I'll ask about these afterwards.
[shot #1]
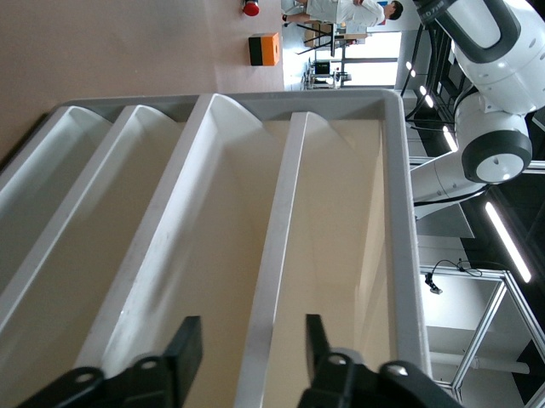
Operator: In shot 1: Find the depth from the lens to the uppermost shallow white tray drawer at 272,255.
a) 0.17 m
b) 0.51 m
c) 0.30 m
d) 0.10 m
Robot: a) 0.17 m
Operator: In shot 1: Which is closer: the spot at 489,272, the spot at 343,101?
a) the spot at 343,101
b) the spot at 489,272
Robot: a) the spot at 343,101
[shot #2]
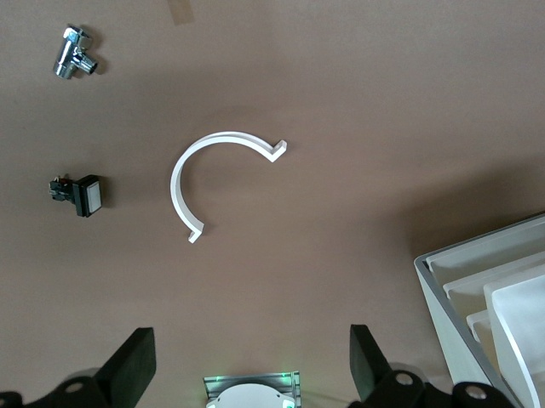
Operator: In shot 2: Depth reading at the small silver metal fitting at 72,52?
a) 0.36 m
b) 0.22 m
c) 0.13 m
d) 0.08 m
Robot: a) 0.36 m
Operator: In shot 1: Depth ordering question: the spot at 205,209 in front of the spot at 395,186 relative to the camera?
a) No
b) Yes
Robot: a) No
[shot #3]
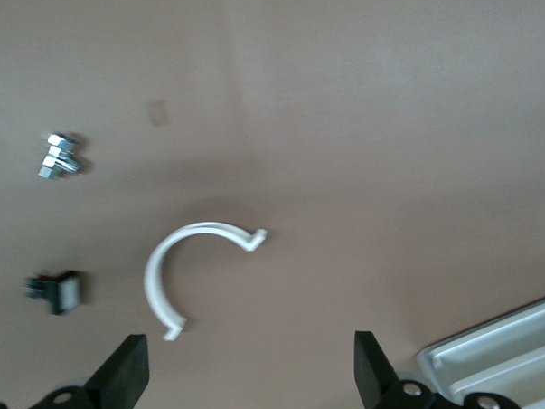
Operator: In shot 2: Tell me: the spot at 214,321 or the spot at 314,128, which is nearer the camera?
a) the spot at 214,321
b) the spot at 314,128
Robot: b) the spot at 314,128
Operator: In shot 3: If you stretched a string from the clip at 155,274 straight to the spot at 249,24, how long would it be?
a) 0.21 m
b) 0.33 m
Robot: b) 0.33 m
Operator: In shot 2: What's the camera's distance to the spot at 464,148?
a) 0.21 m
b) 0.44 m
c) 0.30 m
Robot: b) 0.44 m
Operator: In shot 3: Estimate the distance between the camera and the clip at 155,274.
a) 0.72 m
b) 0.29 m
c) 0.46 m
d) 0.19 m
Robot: c) 0.46 m
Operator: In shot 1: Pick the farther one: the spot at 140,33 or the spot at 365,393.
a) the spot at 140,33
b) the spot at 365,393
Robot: a) the spot at 140,33
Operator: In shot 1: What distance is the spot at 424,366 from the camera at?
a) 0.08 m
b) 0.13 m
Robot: b) 0.13 m
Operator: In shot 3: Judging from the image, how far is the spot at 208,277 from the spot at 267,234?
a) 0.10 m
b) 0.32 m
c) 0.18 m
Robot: a) 0.10 m
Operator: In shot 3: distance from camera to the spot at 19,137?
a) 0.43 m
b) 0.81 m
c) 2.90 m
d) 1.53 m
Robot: a) 0.43 m
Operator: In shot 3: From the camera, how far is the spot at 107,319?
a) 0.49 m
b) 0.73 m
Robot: a) 0.49 m
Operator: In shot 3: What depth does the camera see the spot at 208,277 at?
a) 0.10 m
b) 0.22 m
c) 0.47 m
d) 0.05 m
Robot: c) 0.47 m
